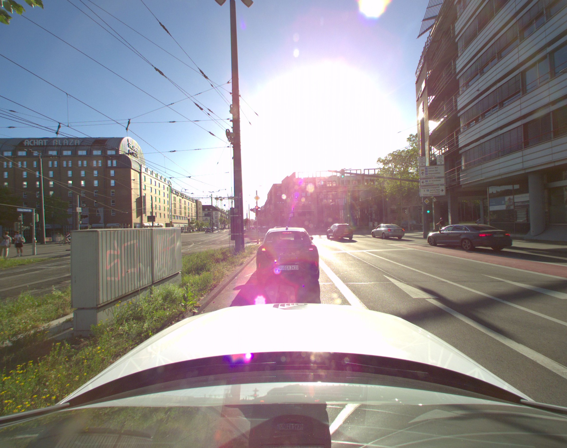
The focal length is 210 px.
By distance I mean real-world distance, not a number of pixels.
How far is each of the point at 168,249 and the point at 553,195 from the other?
2094 cm

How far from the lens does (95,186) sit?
5909 centimetres

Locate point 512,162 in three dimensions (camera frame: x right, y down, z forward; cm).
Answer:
(1475, -389, 1392)

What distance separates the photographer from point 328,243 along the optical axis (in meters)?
16.5

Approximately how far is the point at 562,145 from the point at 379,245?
1053 cm

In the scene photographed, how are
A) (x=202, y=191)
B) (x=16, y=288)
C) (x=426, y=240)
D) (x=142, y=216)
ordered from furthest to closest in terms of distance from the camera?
(x=142, y=216), (x=202, y=191), (x=426, y=240), (x=16, y=288)

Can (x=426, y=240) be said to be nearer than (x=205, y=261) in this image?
No

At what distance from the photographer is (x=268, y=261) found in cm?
537

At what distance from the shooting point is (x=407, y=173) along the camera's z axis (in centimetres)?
4336

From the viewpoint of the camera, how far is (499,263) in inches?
303

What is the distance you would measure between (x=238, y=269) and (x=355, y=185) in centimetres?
7313

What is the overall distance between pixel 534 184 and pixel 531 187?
0.18m

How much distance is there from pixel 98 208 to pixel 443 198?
78.8 meters

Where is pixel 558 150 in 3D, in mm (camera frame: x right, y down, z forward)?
(14581, -3827, 11410)

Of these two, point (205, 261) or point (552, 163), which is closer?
point (205, 261)

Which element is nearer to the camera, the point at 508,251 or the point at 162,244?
the point at 162,244

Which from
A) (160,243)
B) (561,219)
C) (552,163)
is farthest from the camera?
(561,219)

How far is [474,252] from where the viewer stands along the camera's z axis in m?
10.2

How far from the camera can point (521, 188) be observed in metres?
18.8

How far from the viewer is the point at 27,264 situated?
11.6m

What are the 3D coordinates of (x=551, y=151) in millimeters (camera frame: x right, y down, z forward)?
(14590, -3908, 11709)

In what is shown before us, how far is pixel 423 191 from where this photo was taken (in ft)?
66.3

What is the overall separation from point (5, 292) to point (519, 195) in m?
27.3
